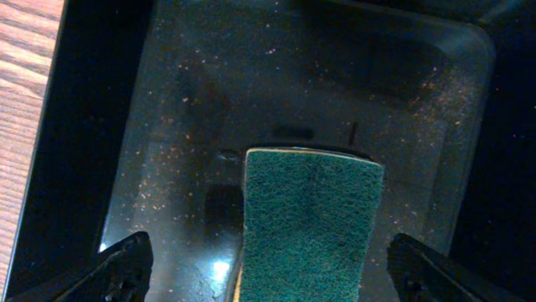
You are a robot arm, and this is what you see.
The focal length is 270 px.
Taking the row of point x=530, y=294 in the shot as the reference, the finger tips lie above it.
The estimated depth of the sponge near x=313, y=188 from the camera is 105 mm.
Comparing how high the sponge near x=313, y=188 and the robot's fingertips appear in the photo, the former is higher.
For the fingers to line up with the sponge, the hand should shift 18 mm right.
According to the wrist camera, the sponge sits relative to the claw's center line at 13 mm up.
